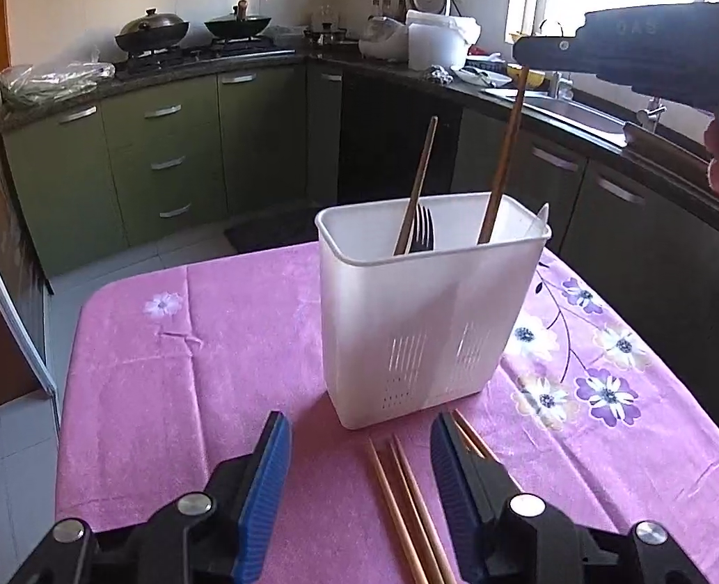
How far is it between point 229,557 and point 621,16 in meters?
0.209

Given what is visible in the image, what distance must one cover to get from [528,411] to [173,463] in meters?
0.291

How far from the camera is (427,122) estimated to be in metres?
1.230

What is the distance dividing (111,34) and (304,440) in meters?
2.075

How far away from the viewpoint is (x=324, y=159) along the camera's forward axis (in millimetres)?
1806

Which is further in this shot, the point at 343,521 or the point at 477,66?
the point at 477,66

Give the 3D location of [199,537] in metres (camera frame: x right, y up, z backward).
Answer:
(-0.031, -0.047, -0.069)

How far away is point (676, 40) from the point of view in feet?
0.358

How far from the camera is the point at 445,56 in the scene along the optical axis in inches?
49.53

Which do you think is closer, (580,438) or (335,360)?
(335,360)

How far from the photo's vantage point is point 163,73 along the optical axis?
4.426 ft

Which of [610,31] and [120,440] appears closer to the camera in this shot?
[610,31]

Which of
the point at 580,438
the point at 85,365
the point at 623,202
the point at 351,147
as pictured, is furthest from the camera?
the point at 351,147

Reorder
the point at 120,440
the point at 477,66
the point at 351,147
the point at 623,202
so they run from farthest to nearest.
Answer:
the point at 351,147 > the point at 477,66 > the point at 623,202 > the point at 120,440

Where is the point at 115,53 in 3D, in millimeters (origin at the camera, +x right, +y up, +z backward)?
(-1126, 1137, -1535)

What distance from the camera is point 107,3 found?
4.505ft

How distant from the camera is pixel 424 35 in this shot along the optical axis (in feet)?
4.046

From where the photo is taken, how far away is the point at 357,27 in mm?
1932

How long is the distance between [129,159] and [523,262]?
5.349 feet

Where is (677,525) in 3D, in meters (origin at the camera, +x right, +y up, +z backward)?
(0.262, -0.185, -0.237)

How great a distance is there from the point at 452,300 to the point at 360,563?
0.581 ft

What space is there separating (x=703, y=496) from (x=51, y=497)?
134.9 centimetres

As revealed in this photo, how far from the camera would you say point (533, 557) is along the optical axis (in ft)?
0.200
